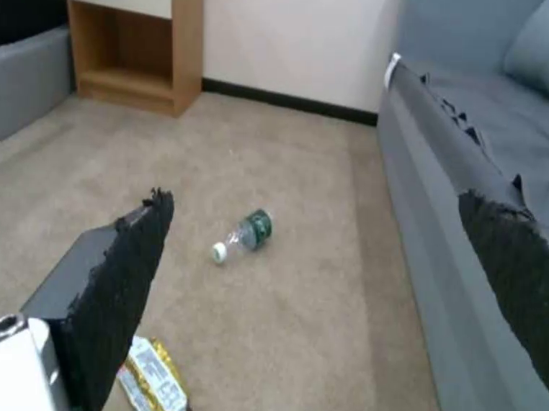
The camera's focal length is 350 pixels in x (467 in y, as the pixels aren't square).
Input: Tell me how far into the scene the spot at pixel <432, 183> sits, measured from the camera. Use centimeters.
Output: About 71.2 centimeters.
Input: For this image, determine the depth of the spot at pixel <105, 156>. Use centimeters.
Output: About 109.1 centimeters from the camera.
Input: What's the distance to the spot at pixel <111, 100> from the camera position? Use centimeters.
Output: That's 140.3 centimeters.
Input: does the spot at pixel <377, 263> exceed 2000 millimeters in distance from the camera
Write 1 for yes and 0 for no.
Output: 0
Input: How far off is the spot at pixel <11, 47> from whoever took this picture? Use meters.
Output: 1.106 meters, roughly.
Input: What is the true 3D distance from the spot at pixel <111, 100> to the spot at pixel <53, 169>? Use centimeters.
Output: My estimate is 46.6 centimeters.
